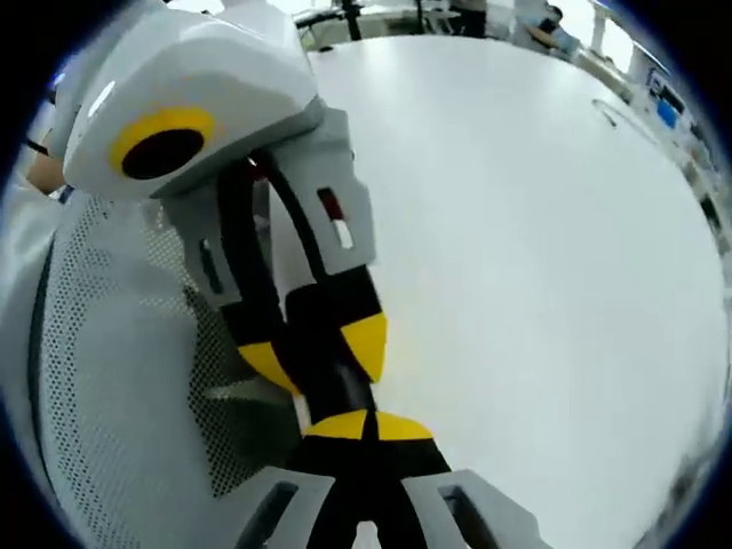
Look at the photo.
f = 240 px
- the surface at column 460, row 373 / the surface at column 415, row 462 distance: 81 mm
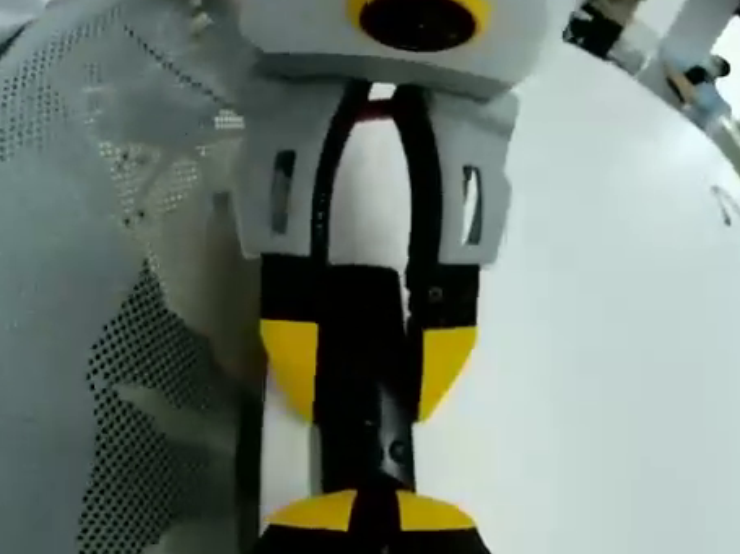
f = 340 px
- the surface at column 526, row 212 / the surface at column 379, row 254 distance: 112 mm
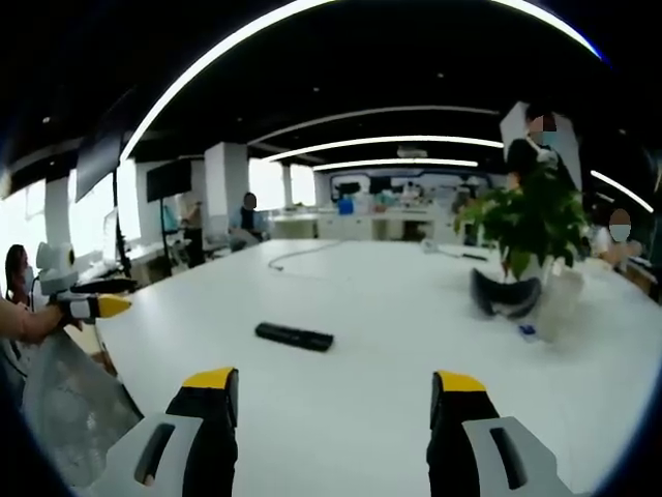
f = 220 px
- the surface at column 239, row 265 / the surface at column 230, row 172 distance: 3470 mm
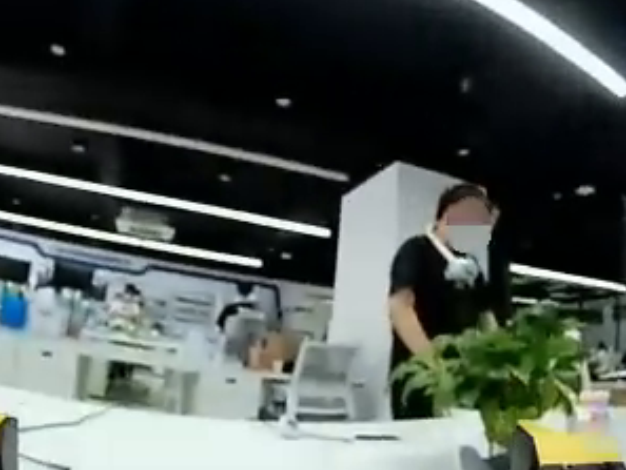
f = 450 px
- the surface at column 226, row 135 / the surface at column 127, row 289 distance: 2741 mm
